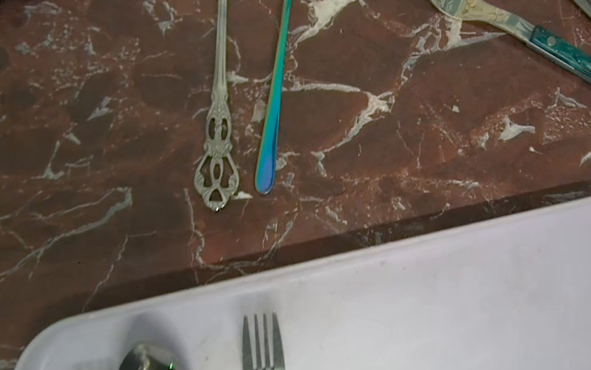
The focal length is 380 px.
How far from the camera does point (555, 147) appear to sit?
0.255 m

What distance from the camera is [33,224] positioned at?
0.212 m

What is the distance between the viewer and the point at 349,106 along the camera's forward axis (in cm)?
24.0

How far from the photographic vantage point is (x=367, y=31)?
0.246m

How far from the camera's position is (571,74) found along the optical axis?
262 millimetres

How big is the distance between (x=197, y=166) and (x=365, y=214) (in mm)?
105

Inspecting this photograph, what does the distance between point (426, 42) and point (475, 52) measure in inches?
1.32

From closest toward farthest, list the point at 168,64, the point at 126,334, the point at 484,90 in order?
the point at 126,334 < the point at 168,64 < the point at 484,90

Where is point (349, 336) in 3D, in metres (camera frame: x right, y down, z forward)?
(0.031, 0.082, 0.223)

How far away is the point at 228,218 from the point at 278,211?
0.030 m

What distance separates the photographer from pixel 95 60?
0.224m

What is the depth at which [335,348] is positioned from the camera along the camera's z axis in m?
0.221

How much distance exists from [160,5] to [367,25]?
12.9cm

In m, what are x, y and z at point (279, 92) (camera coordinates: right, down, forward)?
(-0.010, -0.053, 0.232)

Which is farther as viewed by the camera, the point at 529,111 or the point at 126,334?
the point at 529,111

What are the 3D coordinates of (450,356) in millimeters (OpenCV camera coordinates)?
(92, 95, 229)

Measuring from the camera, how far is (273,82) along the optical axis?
0.762ft

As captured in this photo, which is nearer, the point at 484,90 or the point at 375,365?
the point at 375,365

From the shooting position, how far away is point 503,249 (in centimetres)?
24.0

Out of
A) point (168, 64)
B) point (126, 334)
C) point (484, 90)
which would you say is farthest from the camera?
point (484, 90)

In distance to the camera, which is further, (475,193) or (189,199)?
(475,193)

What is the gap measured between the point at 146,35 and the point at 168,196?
0.092 meters

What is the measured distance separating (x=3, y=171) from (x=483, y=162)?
28.7cm
